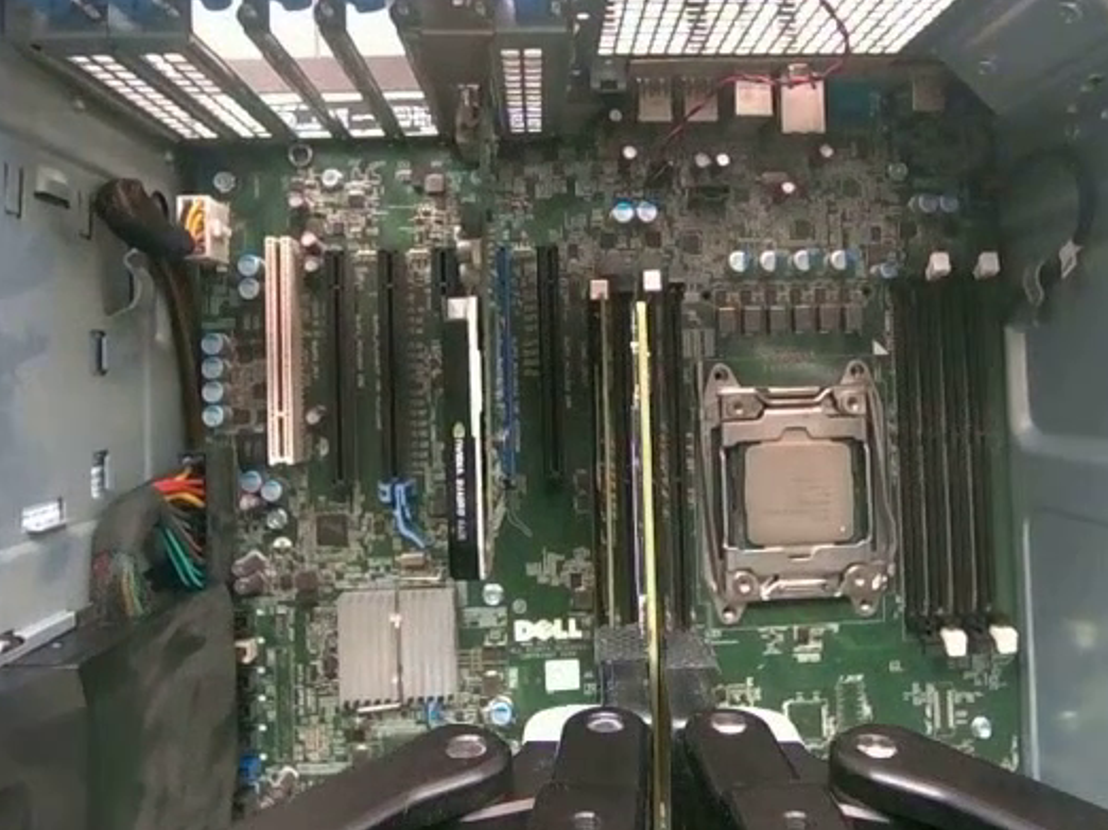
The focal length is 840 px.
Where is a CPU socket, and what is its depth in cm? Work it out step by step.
Location: (797, 502)
Opposite edges: (796, 390), (799, 600)
Size in the image = sqrt((799 - 796)**2 + (600 - 390)**2) = 210 px
Actual size ~ 8.3 cm
Distance = focal length * actual size / size in the image = 840 * 8.3 / 210 = 33.2 cm
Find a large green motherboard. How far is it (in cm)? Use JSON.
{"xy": [777, 236], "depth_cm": 34.2}
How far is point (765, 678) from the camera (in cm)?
33.5
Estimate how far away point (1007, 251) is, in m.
0.344
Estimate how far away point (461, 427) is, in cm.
26.2
